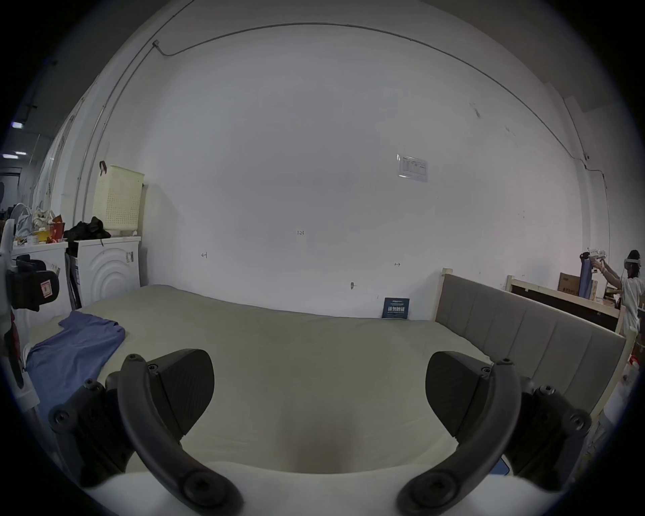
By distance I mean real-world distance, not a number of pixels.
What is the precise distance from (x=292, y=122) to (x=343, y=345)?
1307 mm

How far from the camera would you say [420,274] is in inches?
44.53

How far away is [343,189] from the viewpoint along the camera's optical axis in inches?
42.50

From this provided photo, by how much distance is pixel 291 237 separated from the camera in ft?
3.614

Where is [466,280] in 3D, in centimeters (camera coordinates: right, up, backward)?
(78.4, -11.7, -85.0)

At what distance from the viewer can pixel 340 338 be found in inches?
31.95

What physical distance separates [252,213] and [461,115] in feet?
6.058

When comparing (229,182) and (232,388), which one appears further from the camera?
(229,182)

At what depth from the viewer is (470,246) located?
111.7cm

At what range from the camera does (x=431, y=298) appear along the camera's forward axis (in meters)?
1.146

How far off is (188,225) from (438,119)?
198.6 centimetres

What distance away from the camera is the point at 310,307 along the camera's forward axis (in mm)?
1138

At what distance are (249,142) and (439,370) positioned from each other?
1364 mm

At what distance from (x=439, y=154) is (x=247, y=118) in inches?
53.52

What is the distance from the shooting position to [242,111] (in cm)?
100.7

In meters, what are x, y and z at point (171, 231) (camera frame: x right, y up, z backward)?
(-1.093, 0.192, -1.090)

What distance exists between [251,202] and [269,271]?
43.7cm

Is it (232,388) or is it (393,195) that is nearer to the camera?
(232,388)

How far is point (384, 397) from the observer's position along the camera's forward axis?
0.439 metres

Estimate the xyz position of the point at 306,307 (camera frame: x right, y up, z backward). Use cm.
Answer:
(-9.8, -29.9, -113.8)

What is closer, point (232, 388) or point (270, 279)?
point (232, 388)
